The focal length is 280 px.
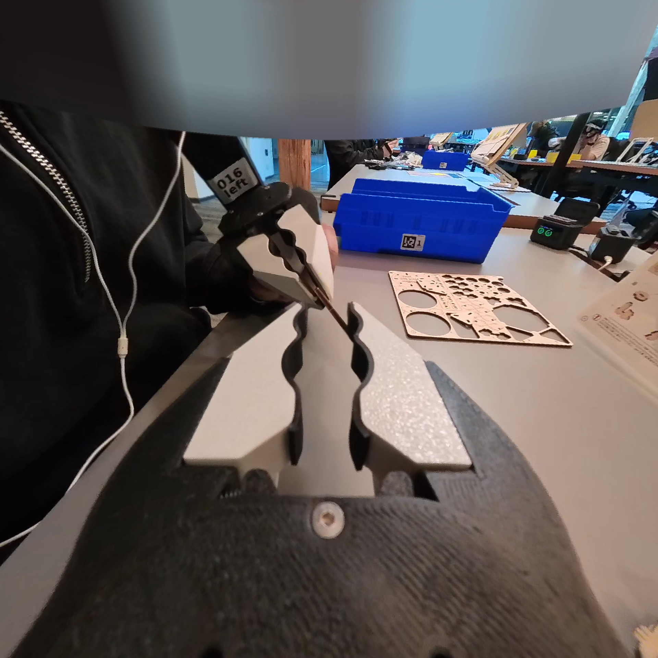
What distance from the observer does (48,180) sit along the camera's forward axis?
0.16 metres

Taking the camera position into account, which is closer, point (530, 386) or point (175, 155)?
point (530, 386)

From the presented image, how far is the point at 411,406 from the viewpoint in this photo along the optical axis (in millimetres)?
77

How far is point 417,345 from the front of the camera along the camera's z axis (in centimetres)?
30.5

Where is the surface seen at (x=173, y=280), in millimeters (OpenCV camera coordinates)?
(-171, -53, 304)

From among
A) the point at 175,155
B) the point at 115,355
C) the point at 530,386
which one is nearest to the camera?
the point at 115,355

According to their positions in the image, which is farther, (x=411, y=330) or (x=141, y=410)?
(x=411, y=330)

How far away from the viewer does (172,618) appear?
3.9 centimetres

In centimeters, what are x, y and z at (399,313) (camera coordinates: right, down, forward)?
(9.1, -2.0, 35.7)

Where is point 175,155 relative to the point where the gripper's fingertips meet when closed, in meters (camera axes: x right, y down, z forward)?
(-0.160, -0.167, 0.135)

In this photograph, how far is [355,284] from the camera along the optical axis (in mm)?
423

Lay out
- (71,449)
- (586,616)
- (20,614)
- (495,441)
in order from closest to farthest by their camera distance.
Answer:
(586,616) → (495,441) → (20,614) → (71,449)

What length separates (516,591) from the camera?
0.137 feet

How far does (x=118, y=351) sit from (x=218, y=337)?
0.320 feet

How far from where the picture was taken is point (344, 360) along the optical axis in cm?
28.0

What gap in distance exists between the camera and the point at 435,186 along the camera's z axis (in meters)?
0.62

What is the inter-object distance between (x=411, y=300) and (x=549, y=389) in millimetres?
185

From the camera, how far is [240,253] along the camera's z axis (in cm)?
22.0

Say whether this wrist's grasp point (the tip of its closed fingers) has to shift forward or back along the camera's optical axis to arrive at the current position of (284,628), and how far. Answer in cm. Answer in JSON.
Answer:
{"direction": "back", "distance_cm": 11.4}

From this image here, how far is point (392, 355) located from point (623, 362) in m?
0.35

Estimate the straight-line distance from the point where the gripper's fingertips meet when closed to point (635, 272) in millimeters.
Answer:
358

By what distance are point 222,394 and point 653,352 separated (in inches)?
15.22

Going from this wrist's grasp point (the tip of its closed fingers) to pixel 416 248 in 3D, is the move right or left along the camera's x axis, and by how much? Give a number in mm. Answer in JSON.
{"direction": "right", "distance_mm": 162}

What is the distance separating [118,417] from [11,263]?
0.12 meters

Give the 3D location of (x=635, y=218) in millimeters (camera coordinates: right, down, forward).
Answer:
(2403, -864, 2164)

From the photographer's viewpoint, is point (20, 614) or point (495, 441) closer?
point (495, 441)

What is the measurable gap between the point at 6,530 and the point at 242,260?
216 millimetres
